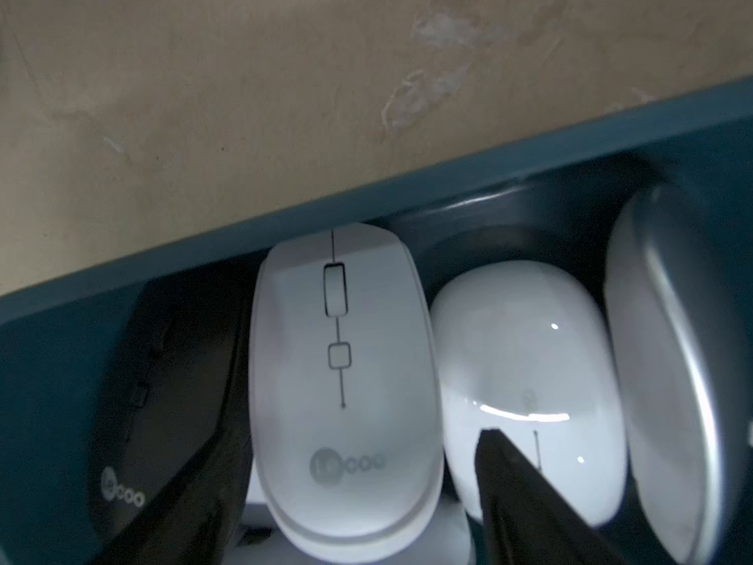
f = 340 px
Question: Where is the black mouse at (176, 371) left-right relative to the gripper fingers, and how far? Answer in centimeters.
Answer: left: 5.9 centimeters

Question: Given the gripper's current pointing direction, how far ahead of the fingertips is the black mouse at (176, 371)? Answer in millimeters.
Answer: 19 millimeters

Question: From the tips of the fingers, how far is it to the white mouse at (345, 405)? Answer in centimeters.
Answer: 1.1 centimeters

